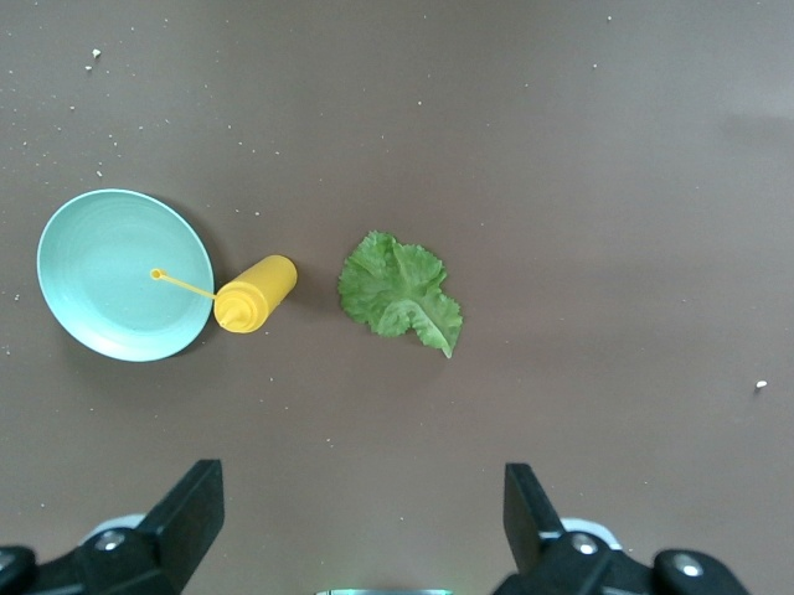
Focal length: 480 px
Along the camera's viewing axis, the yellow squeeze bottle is 0.413 m out.
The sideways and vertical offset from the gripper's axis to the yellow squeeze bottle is 0.119 m left and 0.030 m up.
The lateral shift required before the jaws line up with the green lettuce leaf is 0.003 m right.
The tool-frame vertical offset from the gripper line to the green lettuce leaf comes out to 0.037 m up.
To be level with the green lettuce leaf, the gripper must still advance 0.396 m.
